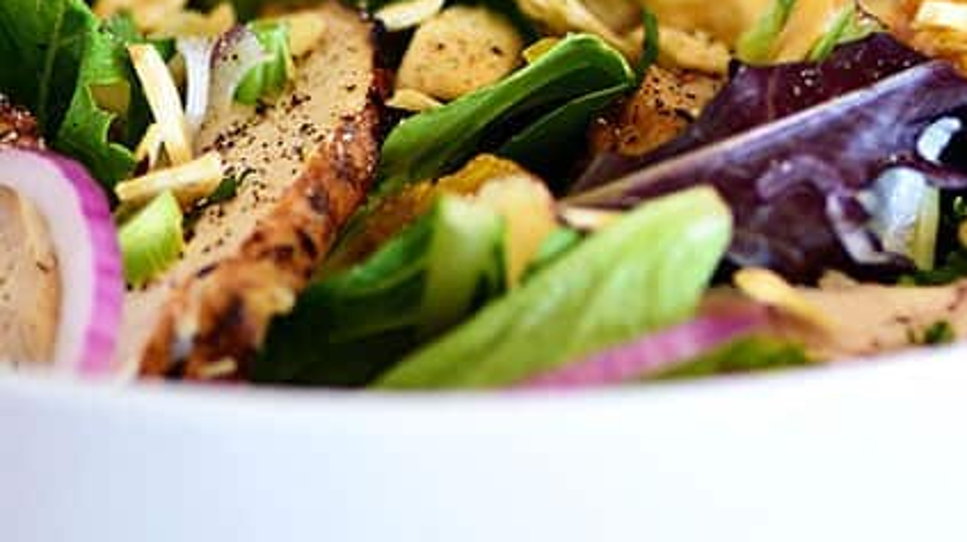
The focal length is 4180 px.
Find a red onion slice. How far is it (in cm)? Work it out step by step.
Position in the image: (652, 351)
Opposite edges: (513, 389), (769, 314)
Size in the image = sqrt((769 - 513)^2 + (389 - 314)^2) = 267 px
Actual size ≈ 2.8 cm
Depth = focal length * actual size / size in the image = 4180 * 2.8 / 267 = 43.8 cm
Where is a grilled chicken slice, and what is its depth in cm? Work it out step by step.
Position in the image: (266, 211)
Opposite edges: (165, 376), (371, 24)
Size in the image = sqrt((371 - 165)^2 + (376 - 24)^2) = 408 px
Actual size ≈ 4.7 cm
Depth = focal length * actual size / size in the image = 4180 * 4.7 / 408 = 48.2 cm
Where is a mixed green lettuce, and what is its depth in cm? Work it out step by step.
Position in the image: (586, 296)
Opposite edges: (380, 383), (728, 222)
Size in the image = sqrt((728 - 380)^2 + (383 - 222)^2) = 383 px
Actual size ≈ 4.1 cm
Depth = focal length * actual size / size in the image = 4180 * 4.1 / 383 = 44.7 cm
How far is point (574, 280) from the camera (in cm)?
44.7
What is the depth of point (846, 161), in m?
0.482
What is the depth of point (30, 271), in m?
0.476
